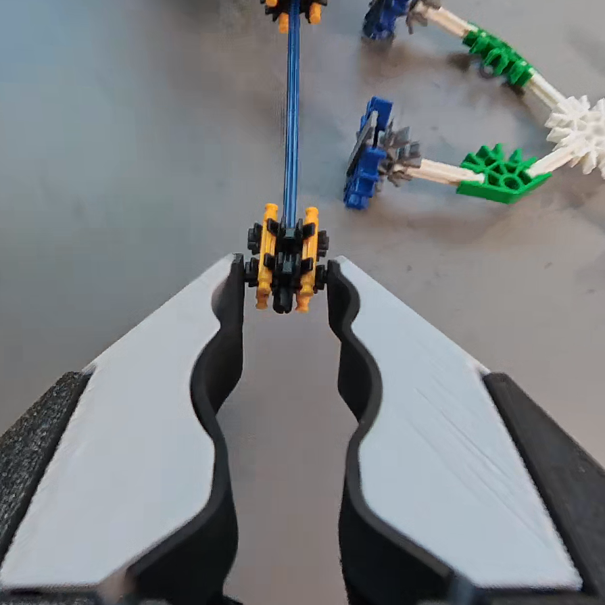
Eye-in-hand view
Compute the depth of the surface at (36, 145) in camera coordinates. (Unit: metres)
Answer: 0.199 metres
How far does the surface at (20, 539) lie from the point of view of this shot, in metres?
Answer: 0.066 metres
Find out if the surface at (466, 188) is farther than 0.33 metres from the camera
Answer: nope
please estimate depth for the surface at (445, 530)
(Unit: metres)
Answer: 0.069 metres
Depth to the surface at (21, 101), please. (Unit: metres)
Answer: 0.204 metres
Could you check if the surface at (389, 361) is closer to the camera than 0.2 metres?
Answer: yep
